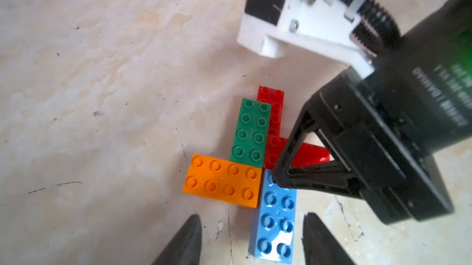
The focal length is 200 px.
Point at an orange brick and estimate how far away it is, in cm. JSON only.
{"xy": [223, 180], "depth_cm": 17.1}
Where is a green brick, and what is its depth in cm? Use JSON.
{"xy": [249, 143], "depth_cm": 18.6}
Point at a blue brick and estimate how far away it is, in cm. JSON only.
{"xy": [271, 244], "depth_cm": 15.0}
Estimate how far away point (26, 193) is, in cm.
19.4
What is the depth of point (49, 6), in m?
0.303
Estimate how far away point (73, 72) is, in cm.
25.6
